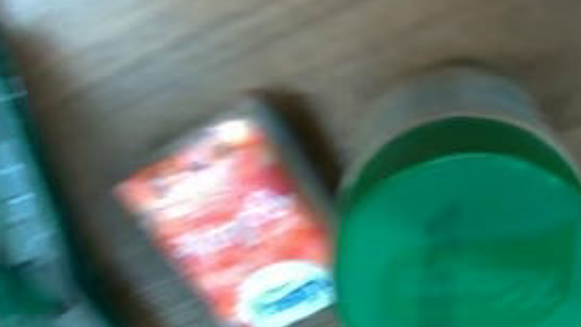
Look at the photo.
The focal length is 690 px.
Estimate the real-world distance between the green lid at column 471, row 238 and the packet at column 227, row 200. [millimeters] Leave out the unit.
93
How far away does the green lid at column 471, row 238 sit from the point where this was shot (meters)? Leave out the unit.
0.155
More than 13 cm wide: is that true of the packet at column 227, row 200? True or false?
False
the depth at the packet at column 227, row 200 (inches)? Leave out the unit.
8.7
